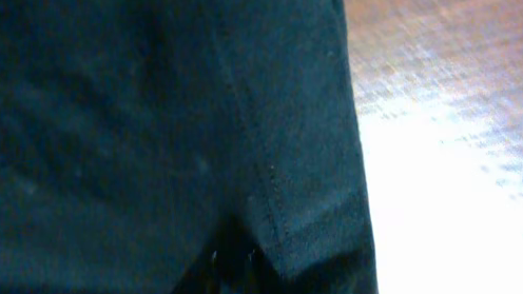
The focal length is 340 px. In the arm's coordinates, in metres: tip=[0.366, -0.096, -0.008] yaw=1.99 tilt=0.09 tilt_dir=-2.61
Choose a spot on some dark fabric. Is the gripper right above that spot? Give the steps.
Dark fabric: pixel (126, 103)
Going straight down, the gripper lands at: (231, 264)
Offset right in the image: about -0.027 m
Offset up in the image: about 0.046 m
Image right, in the arm's axes = (cos(yaw), sin(yaw)) = (cos(1.99), sin(1.99)) = (-0.407, 0.913)
Image up, in the arm's axes = (-sin(yaw), cos(yaw)) = (-0.913, -0.407)
Move = offset right * image right + offset up * image up = -0.027 * (-0.407, 0.913) + 0.046 * (-0.913, -0.407) = (-0.031, -0.043) m
Target = tip + move = (0.366, -0.096) + (-0.031, -0.043) = (0.335, -0.139) m
Distance to move = sqrt((-0.031)^2 + (-0.043)^2) = 0.053 m
Lined up (within 0.02 m)? 0.053 >= 0.02, so no
